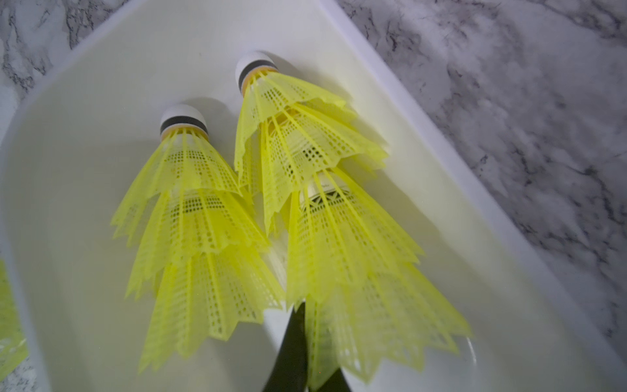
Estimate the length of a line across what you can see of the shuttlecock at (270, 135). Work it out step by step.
Actual size ≈ 5.5 cm
Edges: (234, 157), (337, 96)
Size in the image = √((337 − 234)² + (157 − 96)²) = 120 px
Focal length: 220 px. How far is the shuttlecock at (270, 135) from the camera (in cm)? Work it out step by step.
Depth = focal length × actual size ÷ size in the image = 220 × 5.5 ÷ 120 = 10.1 cm
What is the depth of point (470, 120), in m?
0.127
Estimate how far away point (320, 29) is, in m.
0.084
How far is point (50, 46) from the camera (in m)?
0.193
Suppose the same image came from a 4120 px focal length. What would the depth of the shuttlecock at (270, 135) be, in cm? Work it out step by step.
Depth = focal length × actual size ÷ size in the image = 4120 × 5.5 ÷ 120 = 188.8 cm
